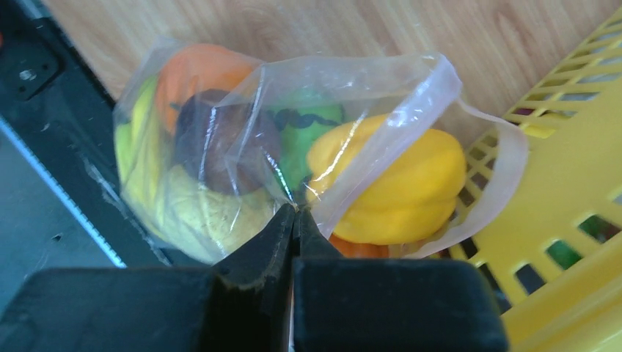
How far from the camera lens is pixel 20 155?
0.366 m

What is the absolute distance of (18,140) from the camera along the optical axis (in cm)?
36.1

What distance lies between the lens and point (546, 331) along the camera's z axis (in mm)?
90

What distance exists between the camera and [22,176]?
0.373 meters

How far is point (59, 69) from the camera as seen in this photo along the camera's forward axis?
32.8cm

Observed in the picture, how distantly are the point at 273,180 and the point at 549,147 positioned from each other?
15.8cm

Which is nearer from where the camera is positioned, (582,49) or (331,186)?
(331,186)

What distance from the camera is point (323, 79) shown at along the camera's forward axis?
17.4 centimetres

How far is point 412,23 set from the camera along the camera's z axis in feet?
0.919

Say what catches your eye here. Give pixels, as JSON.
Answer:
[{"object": "zip-top bag", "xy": [352, 82]}]

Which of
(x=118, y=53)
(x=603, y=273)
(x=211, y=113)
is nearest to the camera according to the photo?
(x=603, y=273)

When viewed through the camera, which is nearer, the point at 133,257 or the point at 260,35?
the point at 260,35

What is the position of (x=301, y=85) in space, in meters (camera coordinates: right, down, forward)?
(-0.003, -0.049, 0.175)

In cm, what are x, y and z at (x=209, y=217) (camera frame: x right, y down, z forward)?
(-6.0, 2.6, 19.3)

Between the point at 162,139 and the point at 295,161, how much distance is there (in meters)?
0.106

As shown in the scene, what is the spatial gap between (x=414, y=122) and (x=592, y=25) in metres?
0.252

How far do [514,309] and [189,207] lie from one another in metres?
0.174

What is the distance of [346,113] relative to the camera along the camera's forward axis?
16.8cm
